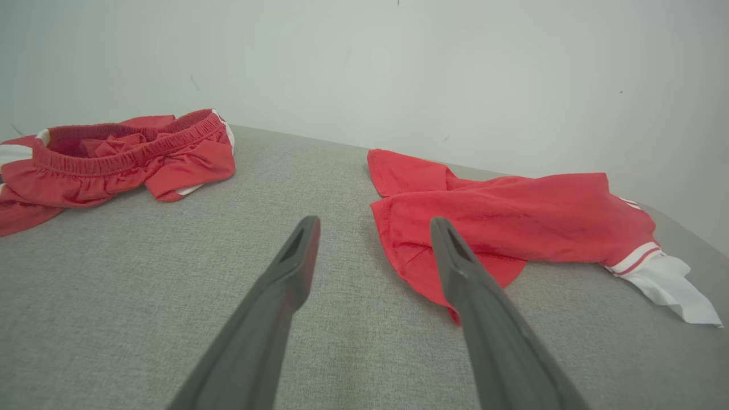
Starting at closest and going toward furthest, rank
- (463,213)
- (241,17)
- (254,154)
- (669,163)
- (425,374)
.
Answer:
1. (425,374)
2. (463,213)
3. (254,154)
4. (241,17)
5. (669,163)

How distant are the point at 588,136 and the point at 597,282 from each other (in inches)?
22.86

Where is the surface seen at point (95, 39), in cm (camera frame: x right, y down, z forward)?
(-56.4, -37.2, 53.5)

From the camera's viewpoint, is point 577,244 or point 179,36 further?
point 179,36

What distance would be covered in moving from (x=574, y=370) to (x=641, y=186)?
0.870 m

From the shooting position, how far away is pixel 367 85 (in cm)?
60.8

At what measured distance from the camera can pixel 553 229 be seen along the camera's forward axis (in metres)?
0.278

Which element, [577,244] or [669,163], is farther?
[669,163]

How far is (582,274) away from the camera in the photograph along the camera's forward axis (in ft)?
0.944

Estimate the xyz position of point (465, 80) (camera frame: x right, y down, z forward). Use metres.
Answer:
(0.224, -0.306, 0.606)

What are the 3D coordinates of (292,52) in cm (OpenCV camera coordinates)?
(-15.1, -34.6, 56.7)

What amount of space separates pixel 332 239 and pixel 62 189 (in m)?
0.237

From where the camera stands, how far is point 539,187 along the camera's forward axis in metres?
0.290

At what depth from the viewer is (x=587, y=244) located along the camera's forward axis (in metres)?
0.287

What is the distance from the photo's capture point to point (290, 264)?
80 mm

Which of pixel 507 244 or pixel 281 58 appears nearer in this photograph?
pixel 507 244

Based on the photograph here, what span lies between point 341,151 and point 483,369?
415mm

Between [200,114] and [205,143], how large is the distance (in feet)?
0.266

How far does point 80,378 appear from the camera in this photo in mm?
148

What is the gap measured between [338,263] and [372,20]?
0.532m

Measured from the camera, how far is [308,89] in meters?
0.607

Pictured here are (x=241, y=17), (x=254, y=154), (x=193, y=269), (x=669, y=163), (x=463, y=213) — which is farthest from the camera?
(x=669, y=163)

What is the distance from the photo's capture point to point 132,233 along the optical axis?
22.8 centimetres
